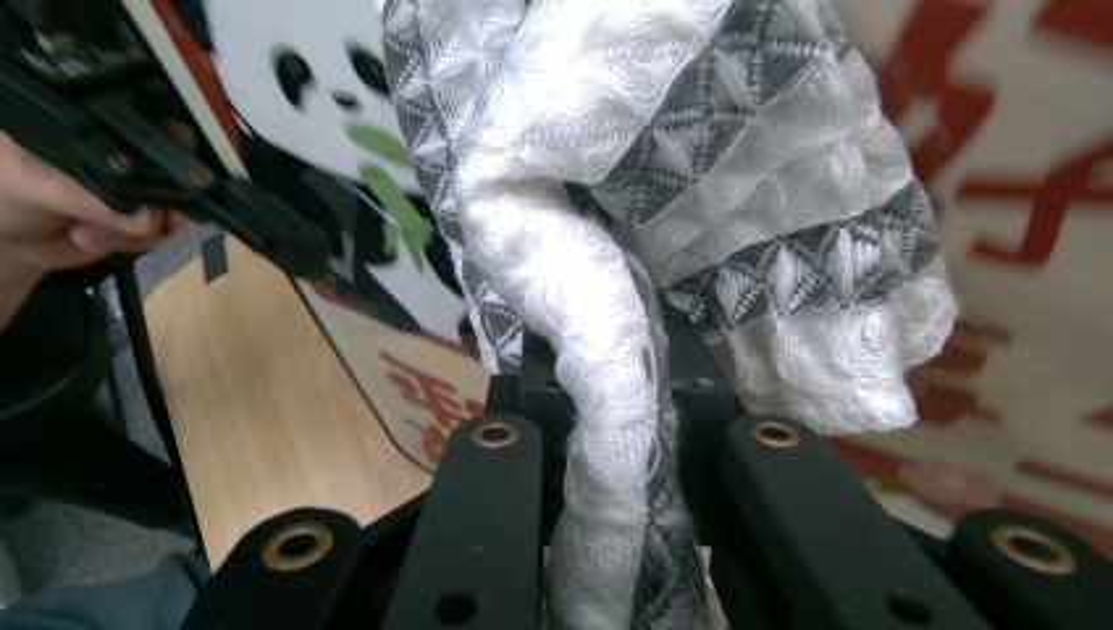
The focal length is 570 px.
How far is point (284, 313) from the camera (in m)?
0.43
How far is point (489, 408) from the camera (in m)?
0.09
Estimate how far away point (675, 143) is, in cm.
7.1
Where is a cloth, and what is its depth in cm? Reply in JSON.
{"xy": [654, 140], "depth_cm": 7.0}
